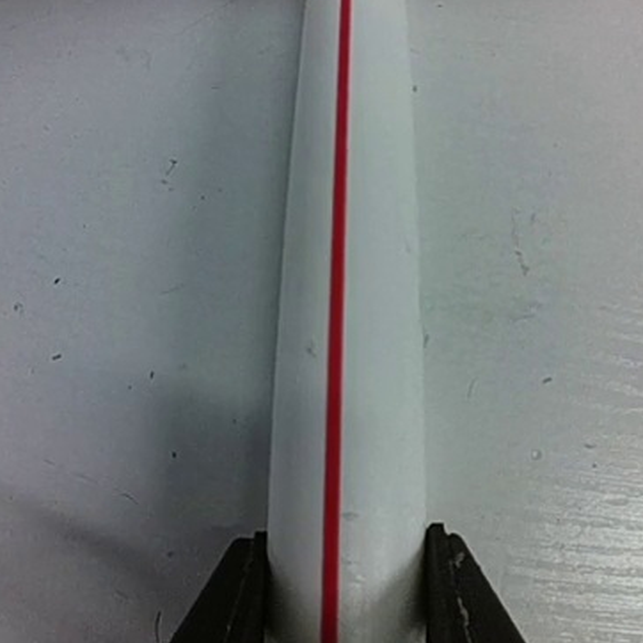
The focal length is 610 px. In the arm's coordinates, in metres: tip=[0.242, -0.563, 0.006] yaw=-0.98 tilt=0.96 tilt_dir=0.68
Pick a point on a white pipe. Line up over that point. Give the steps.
White pipe: at (381, 515)
Spot straight below the gripper: (354, 557)
Error right in the image ≈ 0.005 m
Error up in the image ≈ 0.007 m
Image right, in the arm's axes = (cos(yaw), sin(yaw)) = (cos(-0.98), sin(-0.98)) = (0.557, -0.830)
Image up, in the arm's axes = (-sin(yaw), cos(yaw)) = (0.830, 0.557)
Move = error right × image right + error up × image up = 0.005 × (0.557, -0.830) + 0.007 × (0.830, 0.557) = (0.009, 0.000) m
Goal = tip + move = (0.242, -0.563) + (0.009, 0.000) = (0.251, -0.563) m
Length of the move = √(0.009² + 0.000²) = 0.009 m
Lined up to begin with (within 0.02 m)? 0.009 < 0.02, so yes
